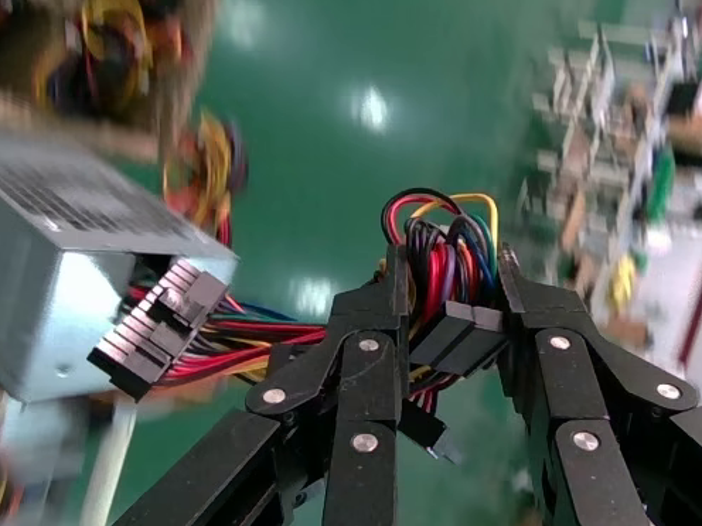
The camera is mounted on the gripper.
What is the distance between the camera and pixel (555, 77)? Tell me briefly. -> Roughly 419cm.
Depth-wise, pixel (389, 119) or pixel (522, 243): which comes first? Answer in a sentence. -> The closer one is pixel (389, 119).
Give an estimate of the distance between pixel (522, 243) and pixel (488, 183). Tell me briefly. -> 107cm
